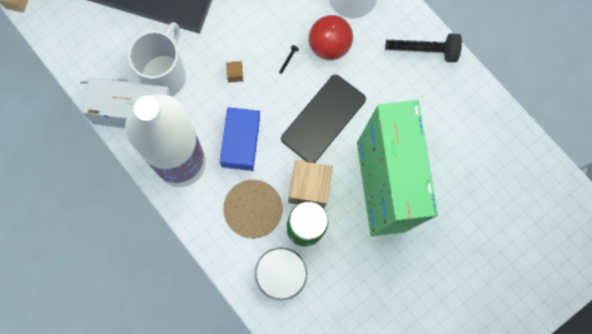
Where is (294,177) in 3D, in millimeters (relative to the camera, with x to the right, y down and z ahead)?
(-3, 16, 1021)

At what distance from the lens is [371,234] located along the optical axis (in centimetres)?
105.9

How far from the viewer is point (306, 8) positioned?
1.15 m

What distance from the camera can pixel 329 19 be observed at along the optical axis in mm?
1074

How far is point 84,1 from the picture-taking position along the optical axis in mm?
1134

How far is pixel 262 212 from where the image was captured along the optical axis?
1.06 metres

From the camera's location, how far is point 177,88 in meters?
1.08

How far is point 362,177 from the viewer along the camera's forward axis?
1081 mm

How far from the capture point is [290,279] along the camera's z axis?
101.3 cm

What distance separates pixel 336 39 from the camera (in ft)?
3.50

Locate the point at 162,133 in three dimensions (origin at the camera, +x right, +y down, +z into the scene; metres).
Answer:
(-0.173, -0.044, 0.814)
